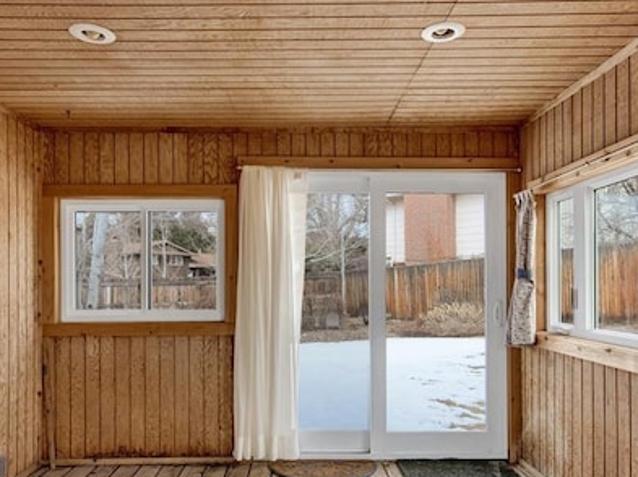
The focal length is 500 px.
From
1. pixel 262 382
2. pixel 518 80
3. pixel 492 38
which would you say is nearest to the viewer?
pixel 492 38

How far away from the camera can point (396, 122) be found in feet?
11.5

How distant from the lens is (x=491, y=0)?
204cm

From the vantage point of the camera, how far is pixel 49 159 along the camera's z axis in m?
3.54

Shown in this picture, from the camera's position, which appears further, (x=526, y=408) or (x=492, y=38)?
(x=526, y=408)

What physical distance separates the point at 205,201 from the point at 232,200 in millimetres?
206

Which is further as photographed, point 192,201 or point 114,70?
point 192,201

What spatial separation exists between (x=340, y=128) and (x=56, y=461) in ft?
9.95

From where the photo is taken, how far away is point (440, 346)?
11.6 ft

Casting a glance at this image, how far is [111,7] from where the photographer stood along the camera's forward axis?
2012 millimetres

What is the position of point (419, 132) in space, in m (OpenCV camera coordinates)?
(0.70, -0.74, 3.64)

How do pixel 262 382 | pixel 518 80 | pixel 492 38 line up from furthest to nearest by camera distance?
1. pixel 262 382
2. pixel 518 80
3. pixel 492 38

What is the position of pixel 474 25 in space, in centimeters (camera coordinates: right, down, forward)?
(65, -89, 223)

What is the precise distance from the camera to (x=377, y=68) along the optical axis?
8.68ft

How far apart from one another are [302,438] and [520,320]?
1.68m

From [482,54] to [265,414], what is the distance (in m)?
2.51

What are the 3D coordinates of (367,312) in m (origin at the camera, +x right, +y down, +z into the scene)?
(0.34, 0.53, 3.53)

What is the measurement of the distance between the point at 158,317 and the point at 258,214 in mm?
1026

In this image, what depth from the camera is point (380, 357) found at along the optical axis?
3501 millimetres

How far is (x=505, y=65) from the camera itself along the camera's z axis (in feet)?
8.71

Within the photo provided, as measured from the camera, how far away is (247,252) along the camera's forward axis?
11.3 feet

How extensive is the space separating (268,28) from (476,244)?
2164 mm

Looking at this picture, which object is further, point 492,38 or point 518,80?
point 518,80
